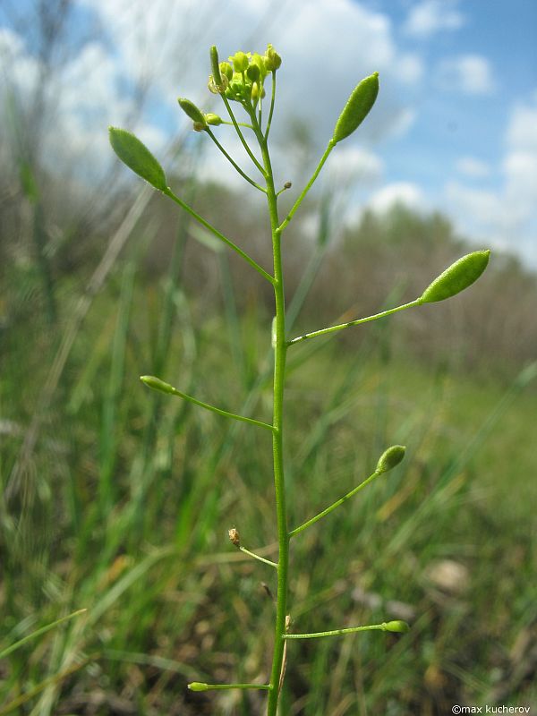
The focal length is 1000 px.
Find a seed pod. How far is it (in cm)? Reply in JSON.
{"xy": [357, 107], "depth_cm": 9.4}
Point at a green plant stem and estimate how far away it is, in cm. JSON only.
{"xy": [353, 323], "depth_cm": 9.7}
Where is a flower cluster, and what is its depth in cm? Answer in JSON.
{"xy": [234, 82], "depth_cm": 9.6}
